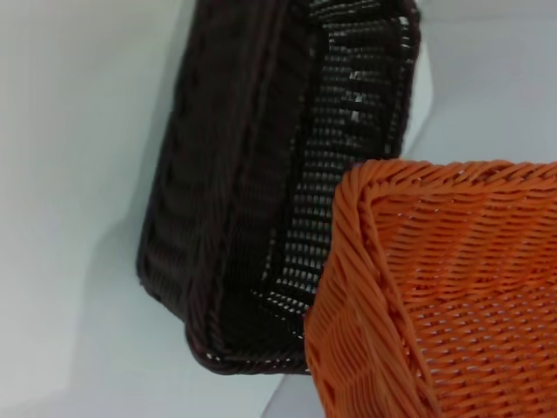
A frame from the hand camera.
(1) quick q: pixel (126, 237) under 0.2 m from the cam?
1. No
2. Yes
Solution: 1
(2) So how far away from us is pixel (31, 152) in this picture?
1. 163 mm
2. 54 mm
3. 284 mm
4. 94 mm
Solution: 3
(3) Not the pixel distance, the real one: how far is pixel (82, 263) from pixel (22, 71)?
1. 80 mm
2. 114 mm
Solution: 2
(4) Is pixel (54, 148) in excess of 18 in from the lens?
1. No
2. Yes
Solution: 1
